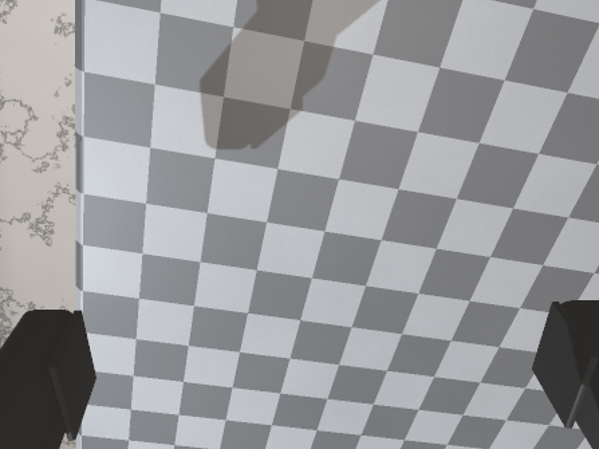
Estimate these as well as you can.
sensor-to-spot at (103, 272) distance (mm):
162
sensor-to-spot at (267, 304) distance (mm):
171
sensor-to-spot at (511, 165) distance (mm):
151
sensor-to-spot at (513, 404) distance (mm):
198
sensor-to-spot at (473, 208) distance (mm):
157
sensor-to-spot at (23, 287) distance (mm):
1089
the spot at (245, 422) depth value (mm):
197
